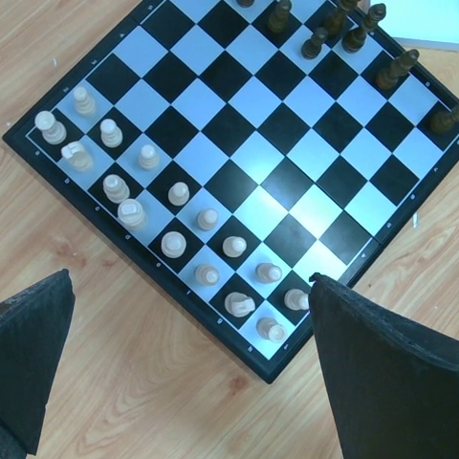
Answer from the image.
Q: Estimate how much forward motion is left before the fingertips draw level with the pale cream chessmen at (239, 305). (Unit: centimetres)
A: 5.9
Q: what's the forward distance to the dark brown chessmen at (400, 67) from the fingertips along the tool axis
(Unit: centimetres)
A: 21.8
Q: teleop check: sideways distance from claw to the dark pawn at (313, 47)? (Unit: centimetres) Use signs: + is right.
A: 9.6
Q: How far are the fingers' ends from the board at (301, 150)? (Unit: centimetres)
A: 21.9
Q: Which way, and how far, should the hand shift sideways to be centered on the dark brown chessmen at (400, 67)? (Unit: centimetres) Use signs: + is right.
A: 15.8
